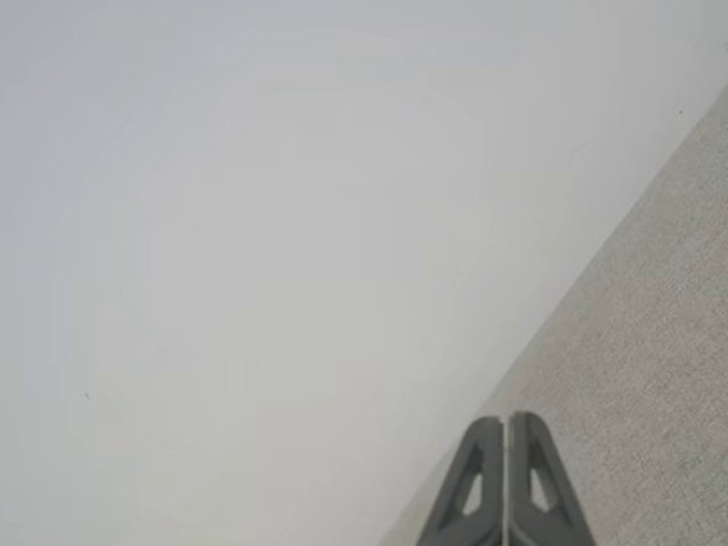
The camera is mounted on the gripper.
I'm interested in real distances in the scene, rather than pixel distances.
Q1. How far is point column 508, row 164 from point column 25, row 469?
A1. Approximately 26.8 in

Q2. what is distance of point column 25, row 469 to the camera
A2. Approximately 31.9 in

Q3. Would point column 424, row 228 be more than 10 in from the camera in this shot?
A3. Yes

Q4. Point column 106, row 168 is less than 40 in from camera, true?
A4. Yes

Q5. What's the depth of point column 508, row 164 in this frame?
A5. Approximately 23.4 in

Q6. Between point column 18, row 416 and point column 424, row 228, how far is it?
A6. Approximately 20.6 in

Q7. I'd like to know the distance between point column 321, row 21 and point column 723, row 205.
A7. Approximately 15.9 in

